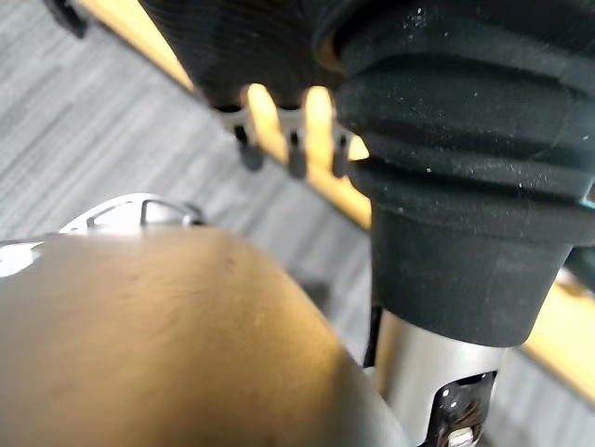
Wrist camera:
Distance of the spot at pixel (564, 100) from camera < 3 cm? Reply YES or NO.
NO

